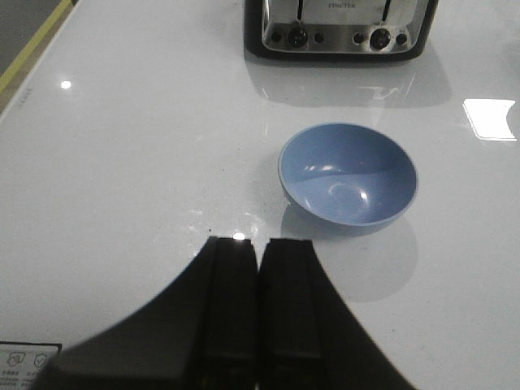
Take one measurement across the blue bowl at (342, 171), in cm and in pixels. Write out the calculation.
Physical span: about 13.4 cm
Opposite edges: (281, 152), (413, 196)
Span in pixels = sqrt((413 - 281)^2 + (196 - 152)^2) = 139 px
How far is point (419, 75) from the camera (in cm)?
58.9
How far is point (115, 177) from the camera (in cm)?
46.1
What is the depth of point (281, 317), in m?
0.082
